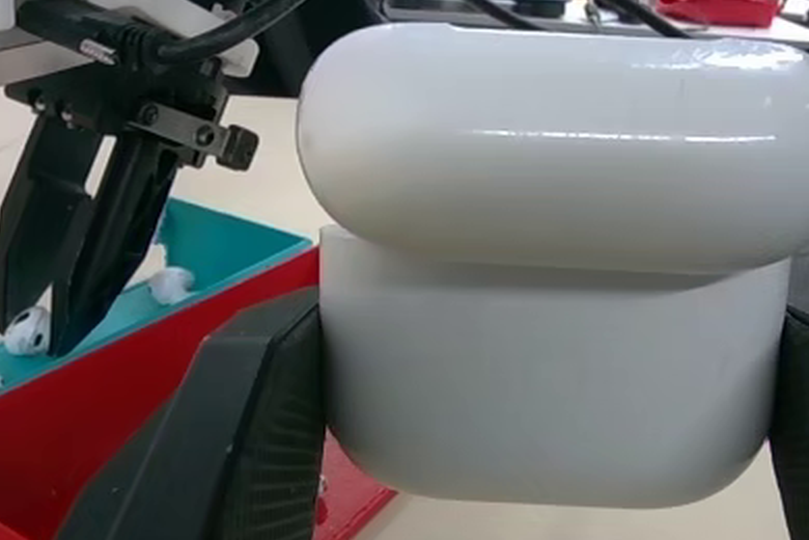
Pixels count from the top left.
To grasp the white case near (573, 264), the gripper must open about 0.05 m.
